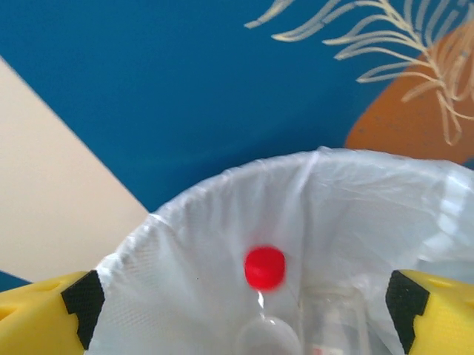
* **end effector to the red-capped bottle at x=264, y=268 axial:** 9.4cm
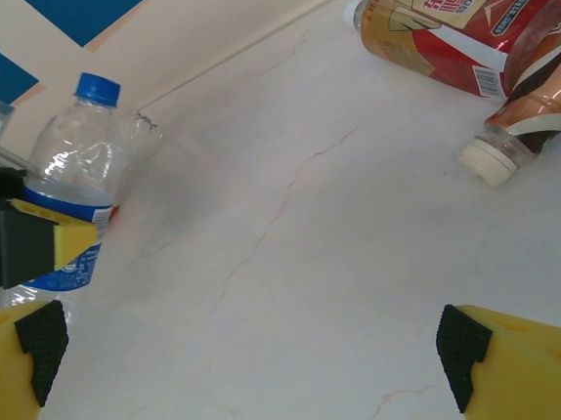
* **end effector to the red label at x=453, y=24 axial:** 22.5cm
